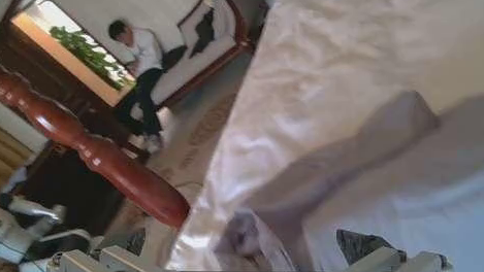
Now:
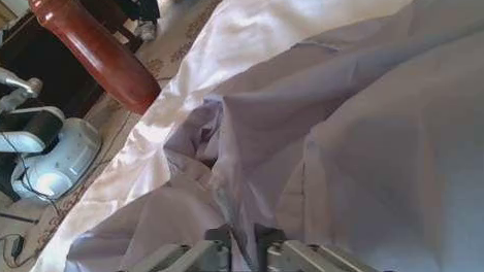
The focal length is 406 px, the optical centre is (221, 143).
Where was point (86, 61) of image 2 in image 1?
[127, 191]
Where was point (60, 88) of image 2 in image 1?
[81, 210]
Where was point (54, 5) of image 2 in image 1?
[100, 153]
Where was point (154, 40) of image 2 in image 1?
[160, 151]
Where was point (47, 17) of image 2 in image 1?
[96, 163]
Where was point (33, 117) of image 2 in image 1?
[62, 242]
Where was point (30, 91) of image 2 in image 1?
[55, 217]
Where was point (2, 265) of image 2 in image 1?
out of view
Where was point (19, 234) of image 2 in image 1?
out of view
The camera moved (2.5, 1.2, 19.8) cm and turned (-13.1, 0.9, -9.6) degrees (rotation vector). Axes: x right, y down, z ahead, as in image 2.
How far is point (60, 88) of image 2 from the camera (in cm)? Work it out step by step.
In image 1: (81, 210)
Lens distortion: small
Corrected for the turn = (81, 210) rotated by (13.1, -0.9, 9.6) degrees = (73, 92)
Shift in x = 73 - 60 = 13 px
Pixels from centre = 73 - 221 = -148 px
Depth = (focal length * move right - pixels from centre * move ahead) / shift = (406 * 2.5 - (-148) * 19.8) / 13 = (1015 - (-2930.4)) / 13 = 3945.4 / 13 = 303.5 cm
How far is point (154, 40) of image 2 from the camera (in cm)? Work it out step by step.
In image 1: (160, 151)
Lens distortion: small
Corrected for the turn = (160, 151) rotated by (13.1, -0.9, 9.6) degrees = (159, 46)
Shift in y = 46 - 40 = 6 px, too small to triangulate
Depth ≈ 358.6 cm
